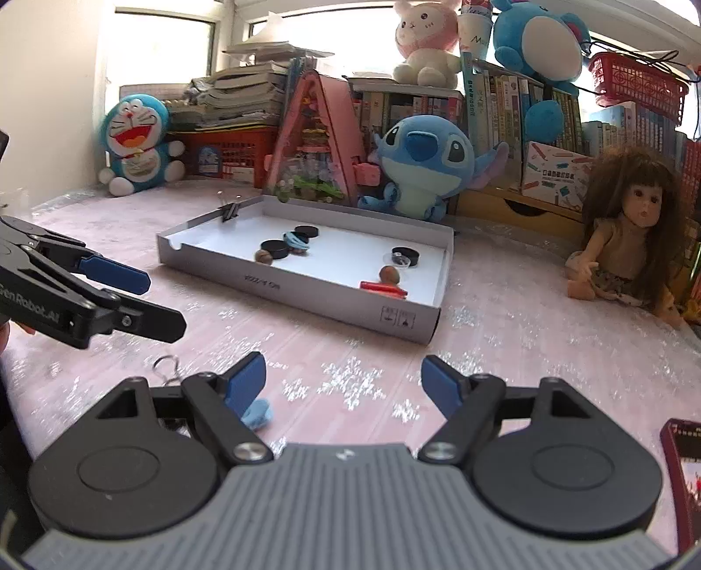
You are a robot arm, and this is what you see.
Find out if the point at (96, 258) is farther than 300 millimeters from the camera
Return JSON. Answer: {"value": false}
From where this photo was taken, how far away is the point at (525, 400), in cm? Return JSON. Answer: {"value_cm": 7.8}
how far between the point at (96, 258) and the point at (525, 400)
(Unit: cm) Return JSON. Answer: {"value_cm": 26.0}
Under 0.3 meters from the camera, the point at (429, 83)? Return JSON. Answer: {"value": false}
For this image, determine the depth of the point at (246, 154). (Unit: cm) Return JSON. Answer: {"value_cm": 65.4}
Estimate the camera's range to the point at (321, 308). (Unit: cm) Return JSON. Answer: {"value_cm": 27.3}
